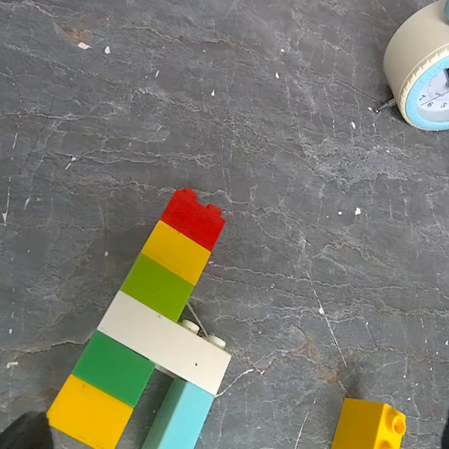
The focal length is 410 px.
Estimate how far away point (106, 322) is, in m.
0.189
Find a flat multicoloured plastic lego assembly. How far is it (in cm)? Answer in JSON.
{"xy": [158, 326], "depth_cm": 19.7}
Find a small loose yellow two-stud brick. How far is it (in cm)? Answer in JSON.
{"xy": [366, 437], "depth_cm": 22.3}
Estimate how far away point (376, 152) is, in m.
0.333
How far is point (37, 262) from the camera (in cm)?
21.4
